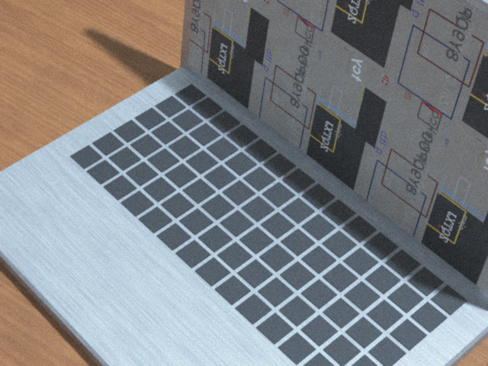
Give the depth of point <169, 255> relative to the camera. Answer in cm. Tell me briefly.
64.6 centimeters from the camera.

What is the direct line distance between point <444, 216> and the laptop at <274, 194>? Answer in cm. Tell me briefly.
My estimate is 12.0 centimeters.

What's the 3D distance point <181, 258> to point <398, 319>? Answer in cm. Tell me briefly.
That's roughly 14.1 centimeters.

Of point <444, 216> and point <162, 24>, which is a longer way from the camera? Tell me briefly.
Point <162, 24>.

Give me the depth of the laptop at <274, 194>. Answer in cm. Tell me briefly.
It's 68.0 centimeters away.

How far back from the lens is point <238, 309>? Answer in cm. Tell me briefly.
61.7 centimeters, roughly.

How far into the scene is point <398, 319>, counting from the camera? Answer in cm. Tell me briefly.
Point <398, 319> sits about 61.5 centimeters away.

